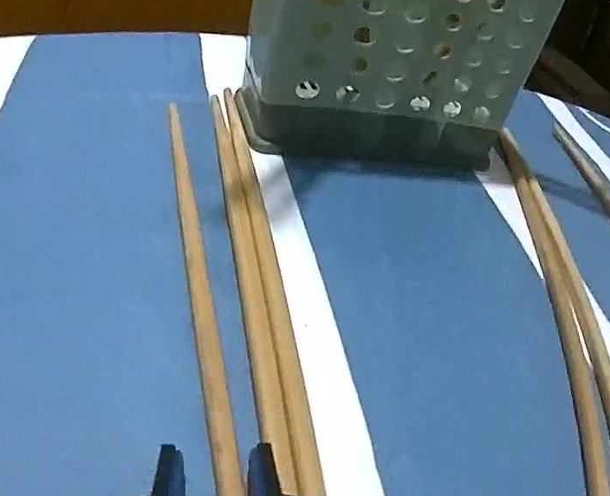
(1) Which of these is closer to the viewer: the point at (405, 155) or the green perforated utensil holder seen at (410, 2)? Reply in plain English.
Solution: Closer: the green perforated utensil holder seen at (410, 2)
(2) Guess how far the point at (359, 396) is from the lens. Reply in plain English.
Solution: Somewhere near 15.0 centimetres.
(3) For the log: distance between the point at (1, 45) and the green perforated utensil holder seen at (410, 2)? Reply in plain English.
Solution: They're about 23.8 centimetres apart.
